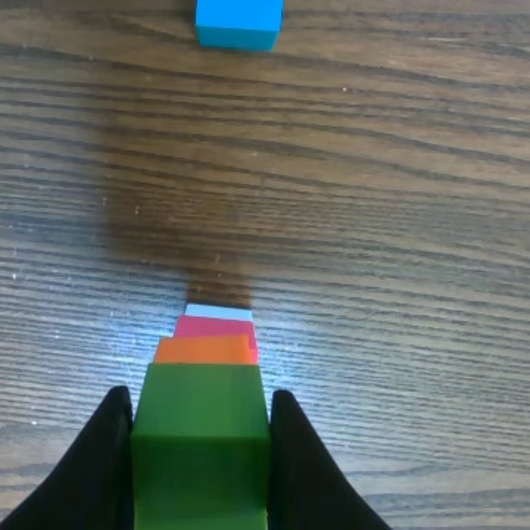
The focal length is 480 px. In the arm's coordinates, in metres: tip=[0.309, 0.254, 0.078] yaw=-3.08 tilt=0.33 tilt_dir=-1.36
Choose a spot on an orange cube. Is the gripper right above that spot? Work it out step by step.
Orange cube: pixel (205, 349)
Spot straight below the gripper: (200, 418)
Gap right in the image ~ -0.001 m
Gap up in the image ~ 0.008 m
Image right, in the arm's axes = (cos(yaw), sin(yaw)) = (cos(-3.08), sin(-3.08)) = (-0.998, -0.062)
Image up, in the arm's axes = (-sin(yaw), cos(yaw)) = (0.062, -0.998)
Move = gap right * image right + gap up * image up = -0.001 * (-0.998, -0.062) + 0.008 * (0.062, -0.998) = (0.001, -0.008) m
Goal = tip + move = (0.309, 0.254) + (0.001, -0.008) = (0.310, 0.246) m
Length of the move = sqrt(0.001**2 + (-0.008)**2) = 0.008 m
Lined up (within 0.02 m)? 0.008 < 0.02, so yes
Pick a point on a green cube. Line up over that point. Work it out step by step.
Green cube: pixel (199, 443)
Spot straight below the gripper: (200, 418)
Gap right in the image ~ 0.001 m
Gap up in the image ~ 0.005 m, ignoring height (the point only appears below the landing spot because of the viewpoint)
Image right, in the arm's axes = (cos(yaw), sin(yaw)) = (cos(-3.08), sin(-3.08)) = (-0.998, -0.062)
Image up, in the arm's axes = (-sin(yaw), cos(yaw)) = (0.062, -0.998)
Move = gap right * image right + gap up * image up = 0.001 * (-0.998, -0.062) + 0.005 * (0.062, -0.998) = (-0.001, -0.005) m
Goal = tip + move = (0.309, 0.254) + (-0.001, -0.005) = (0.308, 0.249) m
Length of the move = sqrt((-0.001)**2 + (-0.005)**2) = 0.005 m
Lined up before moving (within 0.02 m)? 0.005 < 0.02, so yes
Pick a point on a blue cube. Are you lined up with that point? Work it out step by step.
Blue cube: pixel (239, 22)
Spot straight below the gripper: (200, 418)
Gap right in the image ~ 0.006 m
Gap up in the image ~ 0.096 m
Image right, in the arm's axes = (cos(yaw), sin(yaw)) = (cos(-3.08), sin(-3.08)) = (-0.998, -0.062)
Image up, in the arm's axes = (-sin(yaw), cos(yaw)) = (0.062, -0.998)
Move = gap right * image right + gap up * image up = 0.006 * (-0.998, -0.062) + 0.096 * (0.062, -0.998) = (0.000, -0.096) m
Goal = tip + move = (0.309, 0.254) + (0.000, -0.096) = (0.309, 0.158) m
Length of the move = sqrt(0.000**2 + (-0.096)**2) = 0.096 m
Lined up (within 0.02 m)? 0.096 >= 0.02, so no
